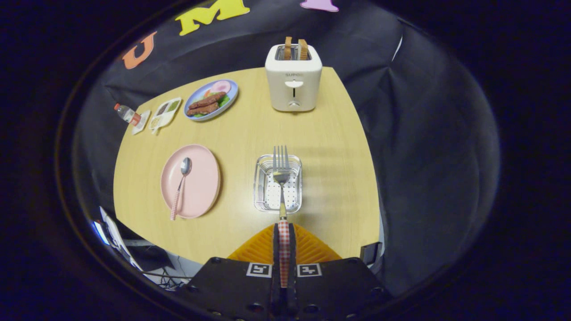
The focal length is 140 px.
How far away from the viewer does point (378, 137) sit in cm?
78.4

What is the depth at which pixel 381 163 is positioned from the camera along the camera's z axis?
79.7cm

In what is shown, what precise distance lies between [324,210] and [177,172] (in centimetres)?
41.0

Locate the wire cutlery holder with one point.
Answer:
(275,187)

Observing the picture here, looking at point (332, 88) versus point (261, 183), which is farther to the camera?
point (332, 88)

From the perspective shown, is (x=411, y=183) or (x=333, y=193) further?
(x=411, y=183)

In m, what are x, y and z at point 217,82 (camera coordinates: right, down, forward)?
(-0.271, -0.349, 0.403)

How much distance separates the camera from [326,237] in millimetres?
273

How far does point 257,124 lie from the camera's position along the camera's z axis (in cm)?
37.5

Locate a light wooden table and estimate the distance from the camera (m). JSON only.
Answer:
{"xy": [250, 133], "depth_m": 0.364}

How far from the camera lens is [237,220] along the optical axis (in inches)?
11.33

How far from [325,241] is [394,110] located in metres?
0.775

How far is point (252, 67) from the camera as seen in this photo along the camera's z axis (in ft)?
1.756

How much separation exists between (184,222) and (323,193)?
1.230 feet

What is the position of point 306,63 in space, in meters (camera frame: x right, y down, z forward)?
(0.036, -0.240, 0.228)

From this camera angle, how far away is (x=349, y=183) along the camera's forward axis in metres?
0.318

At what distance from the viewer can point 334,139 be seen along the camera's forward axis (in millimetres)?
359

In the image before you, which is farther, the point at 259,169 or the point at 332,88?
the point at 332,88

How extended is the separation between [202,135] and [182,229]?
32.1 centimetres
